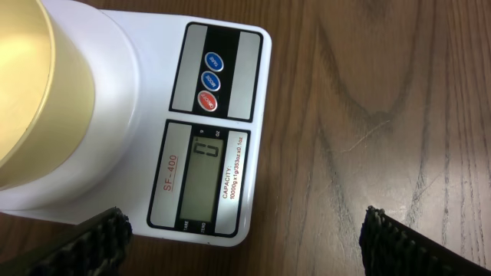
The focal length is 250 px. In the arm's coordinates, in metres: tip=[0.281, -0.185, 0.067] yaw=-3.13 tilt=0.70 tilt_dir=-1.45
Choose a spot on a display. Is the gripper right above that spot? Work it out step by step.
Display: at (205, 156)
Spot straight below the gripper: (255, 214)
Error right in the image ≈ -0.032 m
Error up in the image ≈ 0.037 m
Image right, in the arm's axes = (cos(yaw), sin(yaw)) = (cos(-3.13), sin(-3.13)) = (-1.000, -0.012)
Image up, in the arm's axes = (-sin(yaw), cos(yaw)) = (0.012, -1.000)
Move = error right × image right + error up × image up = -0.032 × (-1.000, -0.012) + 0.037 × (0.012, -1.000) = (0.032, -0.037) m
New position = tip + move = (0.281, -0.185) + (0.032, -0.037) = (0.313, -0.222) m
Distance to move = √(0.032² + (-0.037)²) = 0.049 m
Lined up (within 0.02 m)? 0.049 ≥ 0.02, so no
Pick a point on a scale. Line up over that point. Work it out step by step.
Scale: at (161, 163)
Spot straight below the gripper: (255, 214)
Error right in the image ≈ -0.059 m
Error up in the image ≈ 0.032 m
Image right, in the arm's axes = (cos(yaw), sin(yaw)) = (cos(-3.13), sin(-3.13)) = (-1.000, -0.012)
Image up, in the arm's axes = (-sin(yaw), cos(yaw)) = (0.012, -1.000)
Move = error right × image right + error up × image up = -0.059 × (-1.000, -0.012) + 0.032 × (0.012, -1.000) = (0.059, -0.031) m
New position = tip + move = (0.281, -0.185) + (0.059, -0.031) = (0.340, -0.216) m
Distance to move = √(0.059² + (-0.031)²) = 0.067 m
Lined up before moving (within 0.02 m)? 0.067 ≥ 0.02, so no
